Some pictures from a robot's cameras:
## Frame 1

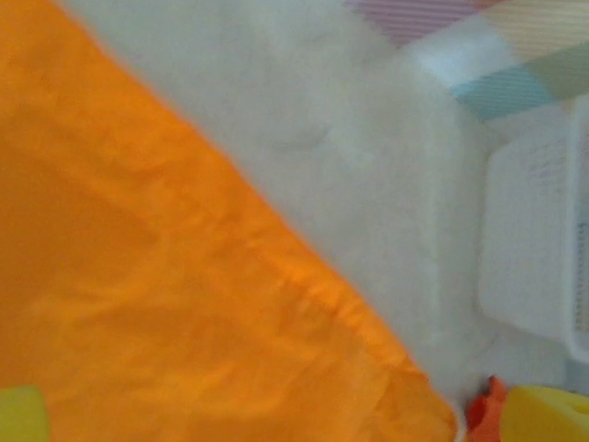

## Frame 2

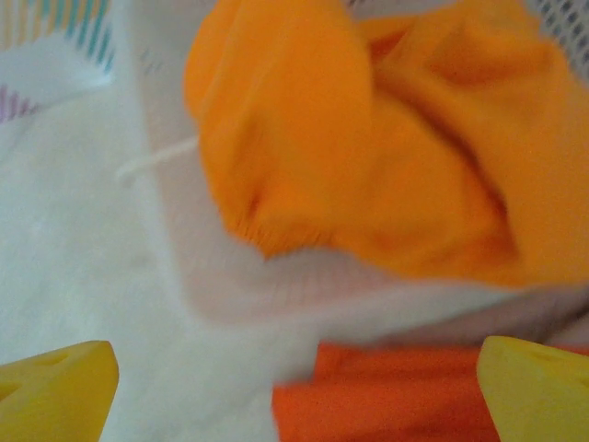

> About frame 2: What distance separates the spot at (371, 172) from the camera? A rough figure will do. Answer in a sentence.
I'd say 148 mm.
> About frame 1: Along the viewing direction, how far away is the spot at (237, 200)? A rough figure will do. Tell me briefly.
263 mm, roughly.
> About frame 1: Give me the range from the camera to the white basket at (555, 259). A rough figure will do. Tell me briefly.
429 mm from the camera.
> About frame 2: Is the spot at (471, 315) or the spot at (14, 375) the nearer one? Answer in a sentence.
The spot at (14, 375) sits closer.
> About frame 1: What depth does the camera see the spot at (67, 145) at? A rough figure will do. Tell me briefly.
About 218 mm from the camera.
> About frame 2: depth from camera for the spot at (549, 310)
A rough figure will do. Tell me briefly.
276 mm, roughly.
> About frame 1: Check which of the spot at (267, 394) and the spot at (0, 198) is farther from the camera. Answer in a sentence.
My answer is the spot at (267, 394).
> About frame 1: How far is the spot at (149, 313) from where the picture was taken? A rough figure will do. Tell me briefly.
Maybe 231 mm.
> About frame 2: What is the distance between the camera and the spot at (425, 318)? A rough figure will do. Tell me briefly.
Around 299 mm.
